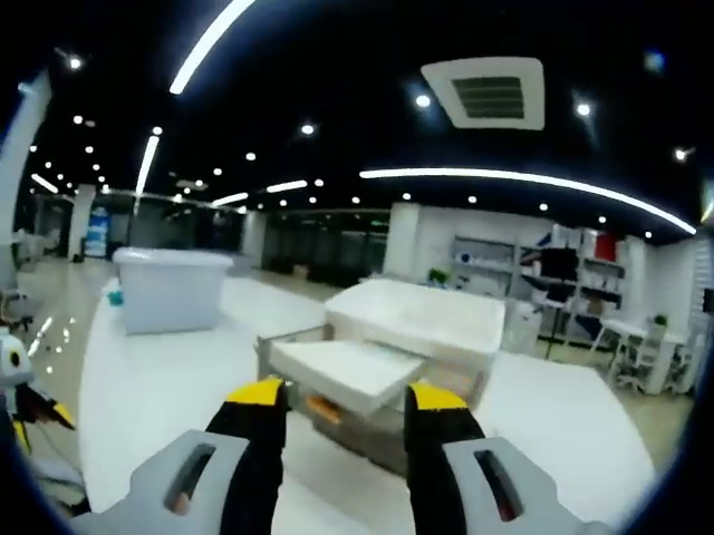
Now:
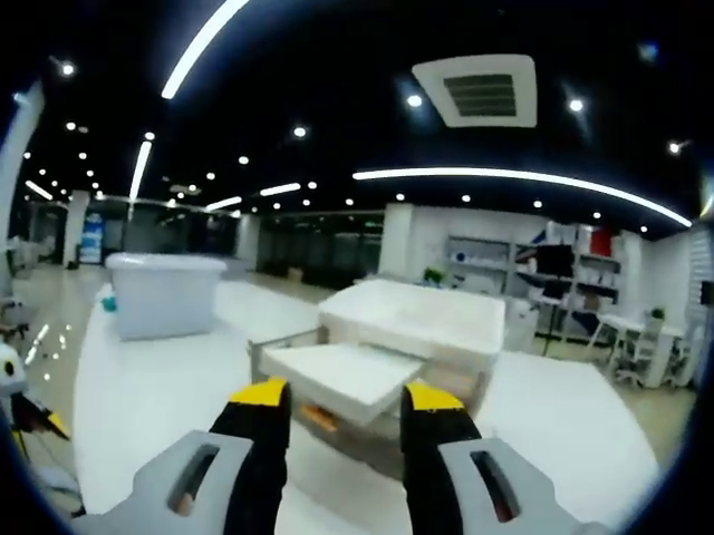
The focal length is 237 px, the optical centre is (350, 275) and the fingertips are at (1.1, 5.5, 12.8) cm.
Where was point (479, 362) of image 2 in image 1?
[478, 362]
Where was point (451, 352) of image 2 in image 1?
[452, 352]
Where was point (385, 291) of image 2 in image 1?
[389, 291]
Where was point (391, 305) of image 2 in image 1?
[395, 305]
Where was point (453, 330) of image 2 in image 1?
[455, 330]
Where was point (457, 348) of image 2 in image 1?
[460, 348]
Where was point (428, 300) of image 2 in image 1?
[433, 300]
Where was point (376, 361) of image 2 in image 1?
[380, 358]
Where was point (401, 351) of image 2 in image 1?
[402, 349]
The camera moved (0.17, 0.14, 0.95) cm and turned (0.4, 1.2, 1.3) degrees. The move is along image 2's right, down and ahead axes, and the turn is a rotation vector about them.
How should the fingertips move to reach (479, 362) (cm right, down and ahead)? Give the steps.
Same point in image 1: (478, 362)
Lens distortion: too large to triangulate
Depth by eye ≈ 19.2 cm
Right of the camera ≈ 12.3 cm
Down from the camera ≈ 8.4 cm
From the fingertips = (right, down, depth) - fingertips = (12.3, 8.4, 19.2) - (1.1, 5.5, 12.8) = (11.2, 2.9, 6.4) cm
Between the fingers? no
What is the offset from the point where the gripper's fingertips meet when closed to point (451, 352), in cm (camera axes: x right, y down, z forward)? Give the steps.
Same point in image 1: (452, 352)
Lens distortion: small
Without the rotation = (452, 352) rotated by (-0.4, -1.2, -1.3) degrees = (448, 351)
Disparity in x = 448 - 451 = -3 px, too small to triangulate
Depth by eye ≈ 20.9 cm
Right of the camera ≈ 9.9 cm
Down from the camera ≈ 7.6 cm
From the fingertips = (right, down, depth) - fingertips = (9.9, 7.6, 20.9) - (1.1, 5.5, 12.8) = (8.8, 2.1, 8.1) cm
Between the fingers? no
